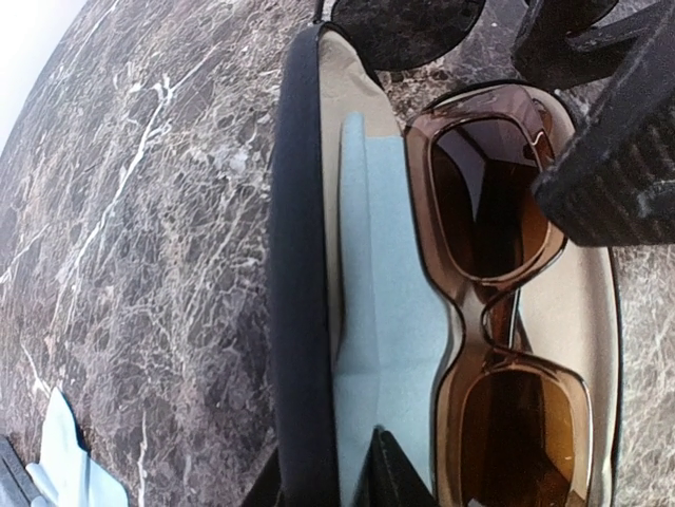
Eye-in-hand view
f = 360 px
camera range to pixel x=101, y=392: 0.17 m.
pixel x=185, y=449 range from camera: 0.15 m.
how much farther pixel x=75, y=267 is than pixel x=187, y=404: 0.05 m.
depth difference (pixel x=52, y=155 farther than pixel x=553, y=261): 0.16 m.
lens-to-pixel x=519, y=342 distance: 0.09 m.
